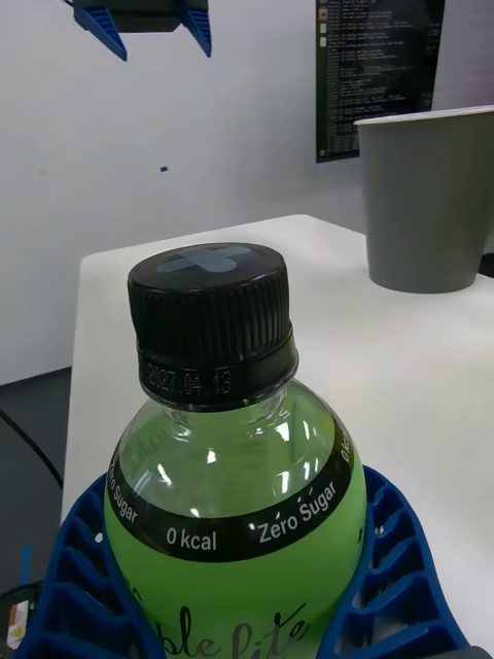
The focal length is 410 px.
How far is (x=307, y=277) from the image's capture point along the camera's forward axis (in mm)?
683

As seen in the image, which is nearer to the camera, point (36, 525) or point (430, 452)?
point (430, 452)

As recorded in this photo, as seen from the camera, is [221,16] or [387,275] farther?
[221,16]

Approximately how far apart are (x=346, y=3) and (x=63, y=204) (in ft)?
4.224

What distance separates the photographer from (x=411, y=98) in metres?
1.665

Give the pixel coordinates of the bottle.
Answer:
(237, 494)

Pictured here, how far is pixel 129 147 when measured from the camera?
1.640 metres

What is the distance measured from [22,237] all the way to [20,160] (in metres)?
0.293

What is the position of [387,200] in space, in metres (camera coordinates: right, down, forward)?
(0.193, -0.178, 0.539)

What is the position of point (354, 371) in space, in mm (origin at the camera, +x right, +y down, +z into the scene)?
(116, 40, 424)

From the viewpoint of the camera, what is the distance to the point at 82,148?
1.580 m

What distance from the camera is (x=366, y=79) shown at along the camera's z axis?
61.15 inches

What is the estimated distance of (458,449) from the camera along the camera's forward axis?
12.22 inches

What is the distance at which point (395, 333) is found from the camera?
484 millimetres

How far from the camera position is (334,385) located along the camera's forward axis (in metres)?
0.406

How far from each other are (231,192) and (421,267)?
145.9cm

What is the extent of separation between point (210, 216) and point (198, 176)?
18.5cm

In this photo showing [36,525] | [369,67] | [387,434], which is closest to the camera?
[387,434]
